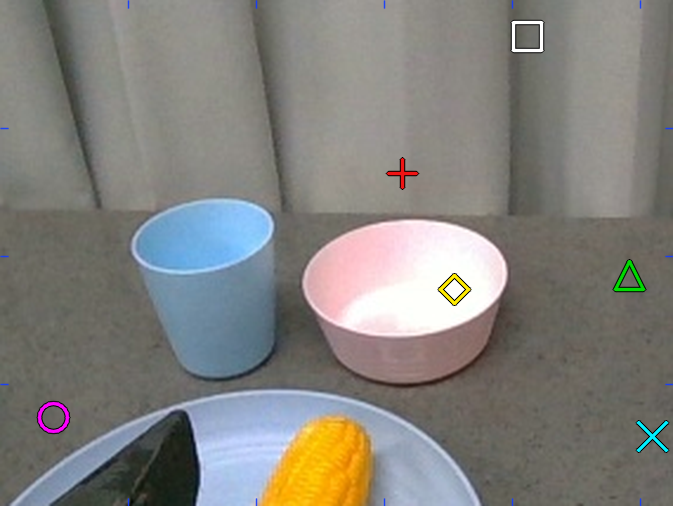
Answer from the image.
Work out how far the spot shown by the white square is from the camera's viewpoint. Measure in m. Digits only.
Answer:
0.647
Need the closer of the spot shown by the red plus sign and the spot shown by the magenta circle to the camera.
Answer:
spot shown by the magenta circle
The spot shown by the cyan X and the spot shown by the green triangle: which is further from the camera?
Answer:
spot shown by the green triangle
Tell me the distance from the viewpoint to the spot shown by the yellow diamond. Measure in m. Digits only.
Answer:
0.596
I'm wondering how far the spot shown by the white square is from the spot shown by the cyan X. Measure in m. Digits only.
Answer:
0.301
